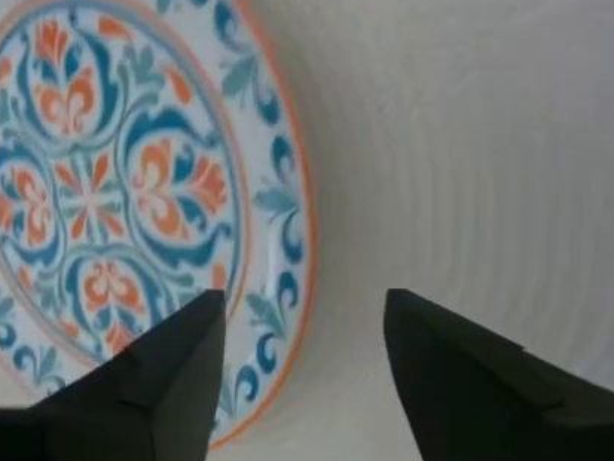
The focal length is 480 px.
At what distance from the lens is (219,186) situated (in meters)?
0.15

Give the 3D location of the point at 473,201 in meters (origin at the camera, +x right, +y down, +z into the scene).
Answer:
(0.041, -0.007, 0.123)

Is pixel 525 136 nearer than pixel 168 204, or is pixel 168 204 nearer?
pixel 525 136

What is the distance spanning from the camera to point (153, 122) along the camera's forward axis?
0.503ft

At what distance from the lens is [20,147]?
0.19m

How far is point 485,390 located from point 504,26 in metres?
0.08

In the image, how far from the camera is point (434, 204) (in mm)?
127

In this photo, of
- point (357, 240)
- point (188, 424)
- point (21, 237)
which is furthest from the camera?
point (21, 237)

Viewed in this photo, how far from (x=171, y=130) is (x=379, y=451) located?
123mm

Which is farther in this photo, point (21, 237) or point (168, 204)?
point (21, 237)

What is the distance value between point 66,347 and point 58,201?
0.07m

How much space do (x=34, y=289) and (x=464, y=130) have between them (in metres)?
0.19

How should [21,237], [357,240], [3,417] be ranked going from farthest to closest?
[21,237]
[357,240]
[3,417]

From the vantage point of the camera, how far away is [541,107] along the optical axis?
112mm

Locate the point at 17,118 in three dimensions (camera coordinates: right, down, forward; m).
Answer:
(-0.119, -0.046, 0.184)

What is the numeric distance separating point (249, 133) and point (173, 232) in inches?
1.99

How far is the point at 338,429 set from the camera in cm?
16.3

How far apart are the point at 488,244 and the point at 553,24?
5.1 centimetres

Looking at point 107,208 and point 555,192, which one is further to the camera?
point 107,208

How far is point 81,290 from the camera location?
0.638 ft

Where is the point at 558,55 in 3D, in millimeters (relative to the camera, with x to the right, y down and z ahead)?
(54, -38, 108)

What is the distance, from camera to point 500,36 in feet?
0.36

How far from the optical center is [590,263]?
0.12 m
